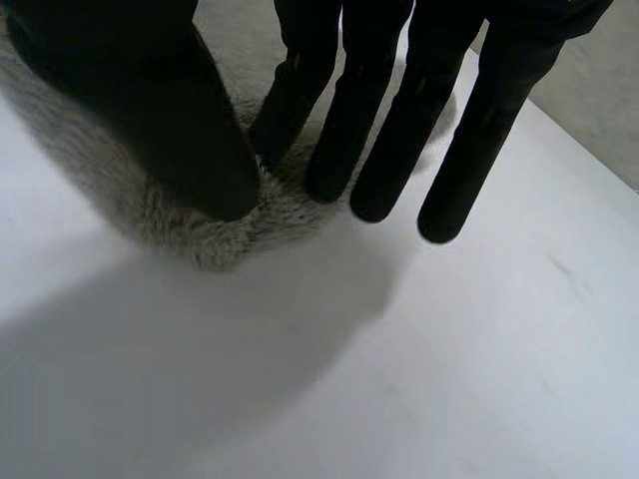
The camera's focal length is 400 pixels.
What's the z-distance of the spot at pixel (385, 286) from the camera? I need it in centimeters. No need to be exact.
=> 18 cm
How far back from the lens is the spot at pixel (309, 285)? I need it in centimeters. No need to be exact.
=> 16 cm
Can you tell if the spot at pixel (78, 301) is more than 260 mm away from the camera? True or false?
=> false
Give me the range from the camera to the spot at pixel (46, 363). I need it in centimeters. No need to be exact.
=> 10 cm
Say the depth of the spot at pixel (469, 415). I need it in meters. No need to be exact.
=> 0.16 m
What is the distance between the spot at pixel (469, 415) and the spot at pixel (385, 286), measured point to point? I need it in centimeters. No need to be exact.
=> 6 cm
